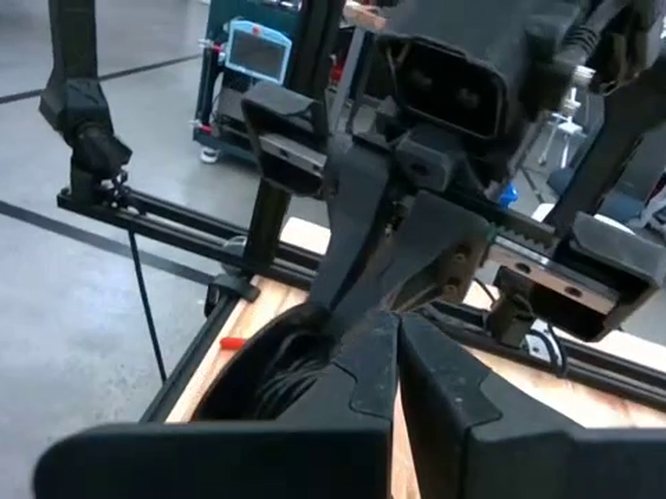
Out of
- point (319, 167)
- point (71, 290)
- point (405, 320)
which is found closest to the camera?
point (405, 320)

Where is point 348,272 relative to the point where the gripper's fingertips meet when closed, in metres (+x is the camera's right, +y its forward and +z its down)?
(-0.010, 0.049, -0.011)

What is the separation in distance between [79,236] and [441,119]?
1870 mm

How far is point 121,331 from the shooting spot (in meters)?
1.420

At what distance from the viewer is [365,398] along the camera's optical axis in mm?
64

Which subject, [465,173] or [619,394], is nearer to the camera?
[465,173]

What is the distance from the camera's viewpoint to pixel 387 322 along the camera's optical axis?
0.314ft

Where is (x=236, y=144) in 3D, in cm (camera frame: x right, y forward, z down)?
(-52.9, 251.2, -57.9)

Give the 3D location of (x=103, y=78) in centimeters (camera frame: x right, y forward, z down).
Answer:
(-158.3, 316.9, -118.6)

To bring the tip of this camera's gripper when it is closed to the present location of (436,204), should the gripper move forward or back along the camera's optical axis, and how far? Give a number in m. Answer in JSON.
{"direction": "forward", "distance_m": 0.050}

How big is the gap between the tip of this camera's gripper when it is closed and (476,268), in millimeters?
72

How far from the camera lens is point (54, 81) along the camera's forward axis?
532 millimetres

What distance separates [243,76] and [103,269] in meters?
1.250

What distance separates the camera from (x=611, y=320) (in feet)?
0.505

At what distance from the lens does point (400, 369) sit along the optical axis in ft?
0.296

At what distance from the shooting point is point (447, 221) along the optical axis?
0.157 m

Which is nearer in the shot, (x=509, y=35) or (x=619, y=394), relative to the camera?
(x=509, y=35)

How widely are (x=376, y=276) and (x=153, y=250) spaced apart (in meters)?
1.780

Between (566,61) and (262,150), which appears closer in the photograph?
(566,61)

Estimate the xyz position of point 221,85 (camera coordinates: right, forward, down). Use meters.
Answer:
(-0.587, 2.404, -0.870)

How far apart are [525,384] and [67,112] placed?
653mm

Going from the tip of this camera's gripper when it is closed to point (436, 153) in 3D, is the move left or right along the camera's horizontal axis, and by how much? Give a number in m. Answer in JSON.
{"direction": "right", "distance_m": 0.021}

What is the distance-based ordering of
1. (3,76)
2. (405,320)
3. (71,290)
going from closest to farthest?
(405,320)
(71,290)
(3,76)

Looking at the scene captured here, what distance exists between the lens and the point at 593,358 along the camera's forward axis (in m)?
0.643

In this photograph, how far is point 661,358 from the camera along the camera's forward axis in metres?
0.715

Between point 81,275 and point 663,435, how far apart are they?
70.17 inches

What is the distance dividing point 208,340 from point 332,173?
14.58 inches
